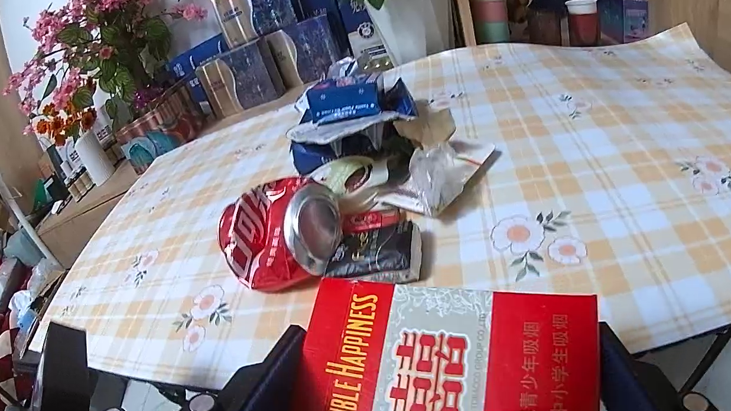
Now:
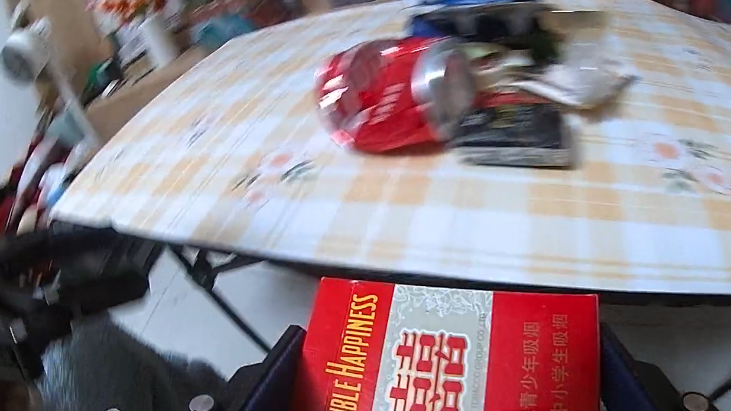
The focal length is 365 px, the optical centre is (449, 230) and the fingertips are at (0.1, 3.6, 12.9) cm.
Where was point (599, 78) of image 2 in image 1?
[450, 176]
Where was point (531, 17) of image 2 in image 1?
[389, 125]
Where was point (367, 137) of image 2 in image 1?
[261, 281]
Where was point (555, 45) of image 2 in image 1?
[413, 148]
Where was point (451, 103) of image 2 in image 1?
[319, 241]
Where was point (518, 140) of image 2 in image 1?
[373, 268]
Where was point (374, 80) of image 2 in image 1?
[262, 223]
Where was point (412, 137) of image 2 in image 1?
[294, 277]
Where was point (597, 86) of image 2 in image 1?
[448, 187]
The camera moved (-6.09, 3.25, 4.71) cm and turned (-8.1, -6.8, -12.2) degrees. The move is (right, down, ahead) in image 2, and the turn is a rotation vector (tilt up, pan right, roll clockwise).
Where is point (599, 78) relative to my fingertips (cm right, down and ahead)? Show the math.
In image 1: (450, 176)
Lens distortion: too large to triangulate
Depth ≈ 21.3 cm
Right of the camera ≈ 10.0 cm
Down from the camera ≈ -10.2 cm
Offset = (right, down, depth) − fingertips = (10.0, -10.2, 21.3) − (0.1, 3.6, 12.9) = (9.9, -13.8, 8.4) cm
Would the fingertips close on that exact spot? no
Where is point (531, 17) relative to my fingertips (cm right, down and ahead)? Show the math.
In image 1: (389, 125)
Lens distortion: too large to triangulate
Depth ≈ 25.0 cm
Right of the camera ≈ 6.5 cm
Down from the camera ≈ -17.0 cm
Offset = (right, down, depth) − fingertips = (6.5, -17.0, 25.0) − (0.1, 3.6, 12.9) = (6.4, -20.6, 12.1) cm
Would the fingertips close on that exact spot? no
